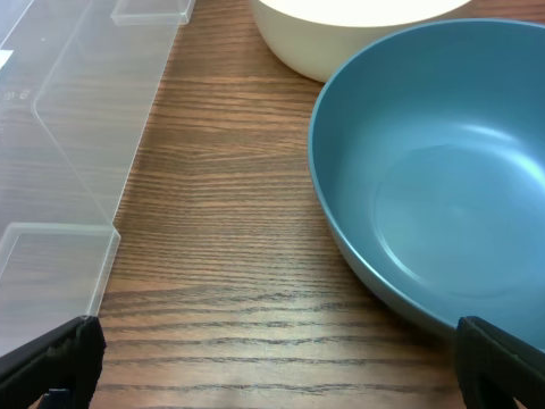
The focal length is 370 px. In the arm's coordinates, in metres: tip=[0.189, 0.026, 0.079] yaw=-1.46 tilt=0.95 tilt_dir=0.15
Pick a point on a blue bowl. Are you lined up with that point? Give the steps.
Blue bowl: pixel (480, 193)
Spot straight below the gripper: (284, 372)
Error right in the picture ≈ 0.113 m
Error up in the picture ≈ 0.091 m
Picture right, in the arm's axes = (cos(yaw), sin(yaw)) = (cos(-1.46), sin(-1.46)) = (0.111, -0.994)
Picture up, in the arm's axes = (-sin(yaw), cos(yaw)) = (0.994, 0.111)
Move = error right × picture right + error up × picture up = 0.113 × (0.111, -0.994) + 0.091 × (0.994, 0.111) = (0.103, -0.102) m
Goal = tip + move = (0.189, 0.026) + (0.103, -0.102) = (0.292, -0.076) m
Distance to move = √(0.103² + (-0.102)²) = 0.145 m
Lined up (within 0.02 m)? 0.145 ≥ 0.02, so no
